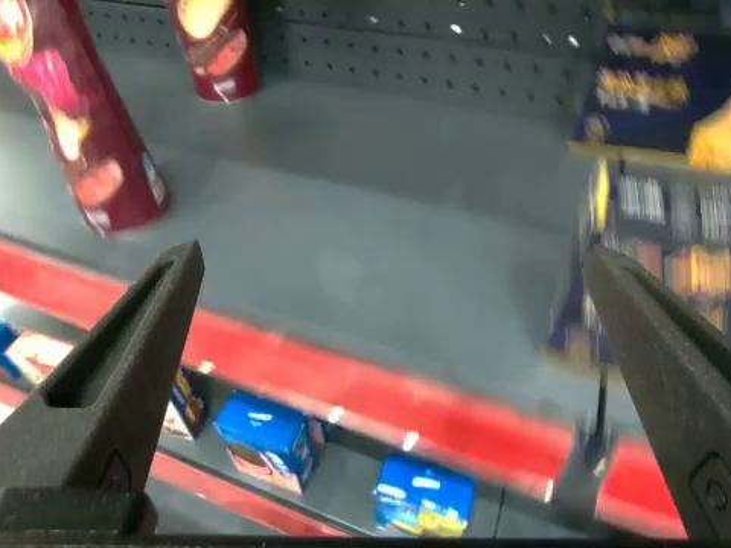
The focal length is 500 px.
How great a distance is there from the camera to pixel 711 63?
0.364 metres

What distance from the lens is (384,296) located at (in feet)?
1.075

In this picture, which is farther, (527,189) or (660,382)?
(527,189)

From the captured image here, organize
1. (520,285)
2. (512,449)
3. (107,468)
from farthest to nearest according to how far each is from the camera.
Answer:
(520,285) → (512,449) → (107,468)

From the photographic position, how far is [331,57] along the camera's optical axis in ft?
1.687

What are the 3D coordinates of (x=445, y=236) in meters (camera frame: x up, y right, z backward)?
(0.027, 0.058, -0.364)

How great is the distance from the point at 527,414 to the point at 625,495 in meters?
0.064

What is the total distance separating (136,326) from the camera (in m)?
0.093

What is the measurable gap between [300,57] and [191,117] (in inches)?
5.29

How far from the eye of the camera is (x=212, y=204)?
39.8 cm

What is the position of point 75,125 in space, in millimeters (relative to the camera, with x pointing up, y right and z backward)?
(92, -180, -305)

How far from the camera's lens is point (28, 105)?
509mm

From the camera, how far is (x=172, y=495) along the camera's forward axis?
0.813m

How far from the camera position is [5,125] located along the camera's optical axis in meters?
0.485

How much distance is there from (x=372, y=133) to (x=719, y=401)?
0.417 meters

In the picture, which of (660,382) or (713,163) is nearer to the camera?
(660,382)

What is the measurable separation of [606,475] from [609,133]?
0.291 m

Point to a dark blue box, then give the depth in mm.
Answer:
(707,229), 200 mm
